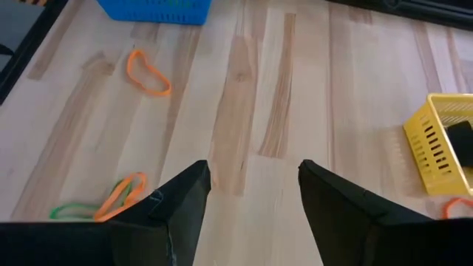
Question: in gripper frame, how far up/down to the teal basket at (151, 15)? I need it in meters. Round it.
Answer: You'd move 0.09 m up.

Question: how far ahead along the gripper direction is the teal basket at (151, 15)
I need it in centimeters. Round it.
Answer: I'd say 25 cm.

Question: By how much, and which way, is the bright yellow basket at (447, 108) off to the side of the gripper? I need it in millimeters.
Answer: Maybe 237 mm right.

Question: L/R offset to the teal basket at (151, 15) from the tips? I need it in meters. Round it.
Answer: Around 0.12 m left.

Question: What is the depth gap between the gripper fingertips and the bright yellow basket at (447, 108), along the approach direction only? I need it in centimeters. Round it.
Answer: I'd say 18 cm.

